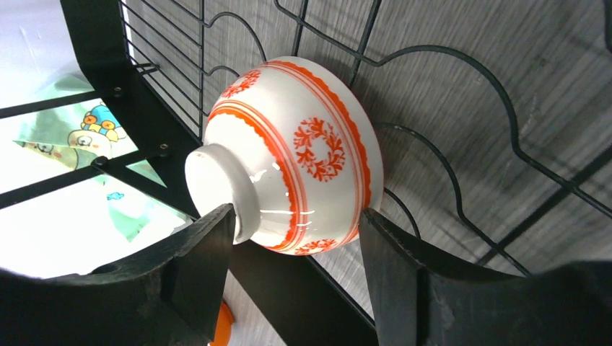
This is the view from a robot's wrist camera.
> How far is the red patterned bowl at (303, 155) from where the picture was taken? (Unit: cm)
13 centimetres
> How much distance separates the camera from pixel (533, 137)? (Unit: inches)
5 inches
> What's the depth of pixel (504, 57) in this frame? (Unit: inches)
5 inches
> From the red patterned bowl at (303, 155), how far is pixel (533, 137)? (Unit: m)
0.09 metres
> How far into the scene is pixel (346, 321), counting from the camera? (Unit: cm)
19 centimetres
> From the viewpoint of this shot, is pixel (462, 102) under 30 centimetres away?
Yes
